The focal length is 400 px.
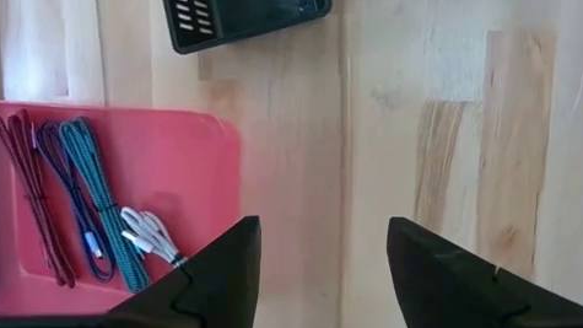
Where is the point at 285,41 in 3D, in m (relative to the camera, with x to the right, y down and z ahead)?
(-0.005, -0.096, 0.310)

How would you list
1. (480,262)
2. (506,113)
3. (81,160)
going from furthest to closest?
1. (81,160)
2. (506,113)
3. (480,262)

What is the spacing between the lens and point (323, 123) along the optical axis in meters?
0.311

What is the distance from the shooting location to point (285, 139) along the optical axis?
1.050 ft

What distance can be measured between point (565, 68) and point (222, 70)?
0.249 metres

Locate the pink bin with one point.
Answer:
(79, 203)

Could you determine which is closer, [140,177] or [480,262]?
[480,262]

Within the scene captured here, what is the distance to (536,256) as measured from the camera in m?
0.287

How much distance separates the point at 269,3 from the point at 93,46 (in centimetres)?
16.5

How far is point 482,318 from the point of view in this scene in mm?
63

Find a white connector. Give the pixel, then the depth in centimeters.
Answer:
(145, 232), 34.1 centimeters

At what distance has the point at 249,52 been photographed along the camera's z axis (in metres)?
0.317

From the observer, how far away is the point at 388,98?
0.976 ft

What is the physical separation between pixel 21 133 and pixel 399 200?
0.343 metres

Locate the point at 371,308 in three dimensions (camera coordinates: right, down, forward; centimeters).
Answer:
(6.5, 11.7, 32.2)

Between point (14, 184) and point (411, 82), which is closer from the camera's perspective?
point (411, 82)

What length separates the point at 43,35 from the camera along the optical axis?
1.181 feet

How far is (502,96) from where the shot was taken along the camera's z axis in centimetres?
27.9

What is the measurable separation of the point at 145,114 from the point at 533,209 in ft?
1.034
